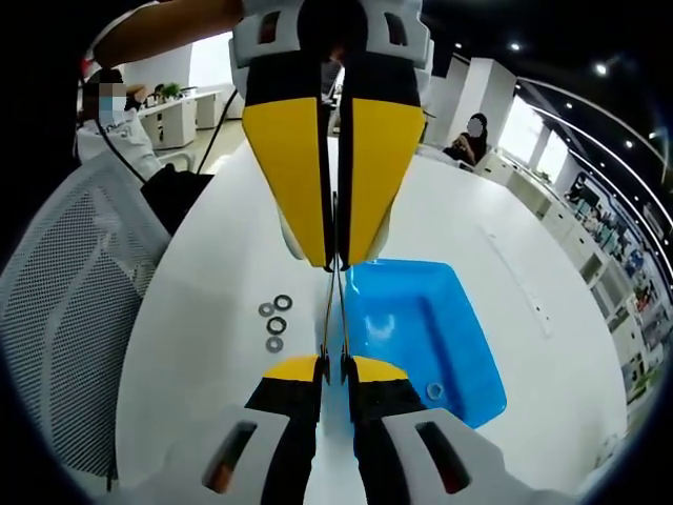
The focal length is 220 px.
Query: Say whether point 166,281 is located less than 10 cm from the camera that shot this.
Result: No
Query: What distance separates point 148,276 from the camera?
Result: Close to 21.1 cm.
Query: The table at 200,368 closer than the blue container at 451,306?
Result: Yes
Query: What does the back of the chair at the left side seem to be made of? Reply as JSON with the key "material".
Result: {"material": "mesh"}
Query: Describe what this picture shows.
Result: A wide-angle view from a gripper with yellow and black fingers shows a white table holding a few small metal rings and a blue tray, with people and desks in an office behind it.
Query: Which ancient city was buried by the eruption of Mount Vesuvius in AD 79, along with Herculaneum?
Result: Pompeii
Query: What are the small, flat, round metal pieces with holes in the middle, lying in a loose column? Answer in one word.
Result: Washers
